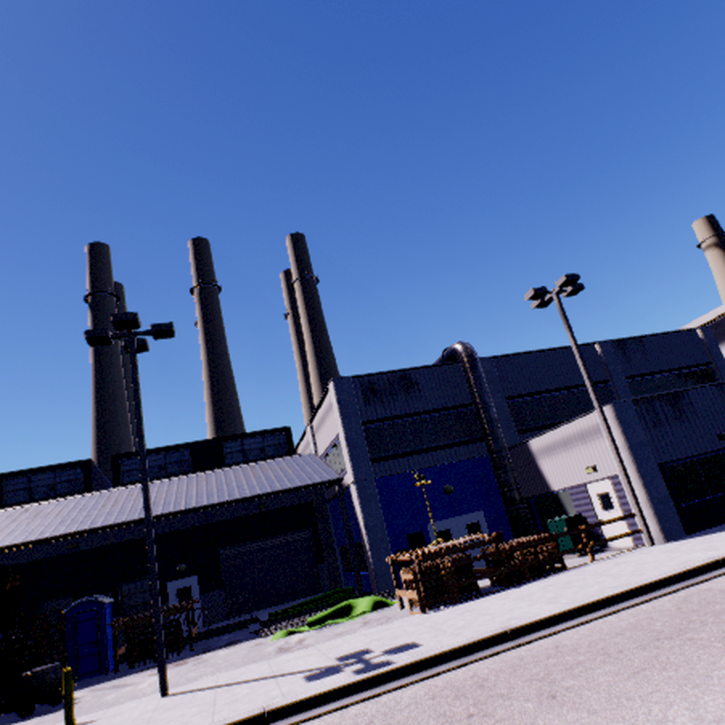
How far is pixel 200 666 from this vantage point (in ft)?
54.7

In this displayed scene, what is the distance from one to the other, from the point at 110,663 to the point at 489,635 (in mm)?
17843

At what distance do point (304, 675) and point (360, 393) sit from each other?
15.3 meters

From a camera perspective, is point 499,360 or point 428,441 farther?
point 499,360

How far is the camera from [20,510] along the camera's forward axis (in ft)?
85.1

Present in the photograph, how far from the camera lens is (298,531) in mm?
29158

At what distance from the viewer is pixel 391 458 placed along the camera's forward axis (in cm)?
2447

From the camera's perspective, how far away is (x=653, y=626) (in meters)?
9.28

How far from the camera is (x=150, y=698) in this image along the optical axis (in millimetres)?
12762

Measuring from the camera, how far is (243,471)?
93.2 ft

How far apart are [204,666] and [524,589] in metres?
10.4

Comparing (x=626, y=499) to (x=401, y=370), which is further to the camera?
(x=401, y=370)

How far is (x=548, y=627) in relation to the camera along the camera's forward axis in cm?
1073

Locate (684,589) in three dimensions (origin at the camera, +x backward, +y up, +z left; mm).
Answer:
(-11375, -5142, -7241)

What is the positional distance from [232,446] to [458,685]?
26510mm

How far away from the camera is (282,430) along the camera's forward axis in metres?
34.2

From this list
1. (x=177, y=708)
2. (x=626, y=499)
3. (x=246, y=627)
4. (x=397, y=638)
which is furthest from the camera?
(x=246, y=627)

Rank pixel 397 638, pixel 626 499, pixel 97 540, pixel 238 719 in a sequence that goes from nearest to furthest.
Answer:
pixel 238 719, pixel 397 638, pixel 626 499, pixel 97 540

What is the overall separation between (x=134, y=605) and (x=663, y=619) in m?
25.2

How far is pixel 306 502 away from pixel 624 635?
73.9 ft

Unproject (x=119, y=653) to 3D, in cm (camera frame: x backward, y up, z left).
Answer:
(-2130, -1207, 998)

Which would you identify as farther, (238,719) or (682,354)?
(682,354)

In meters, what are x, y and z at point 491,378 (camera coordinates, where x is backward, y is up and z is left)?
(-27.18, -0.96, -6.86)
